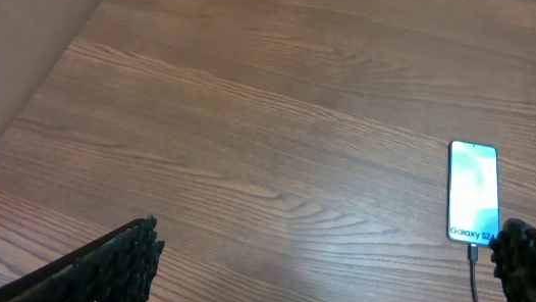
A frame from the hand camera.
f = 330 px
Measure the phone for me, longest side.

6.1 inches or so.

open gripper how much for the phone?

3.1 inches wide.

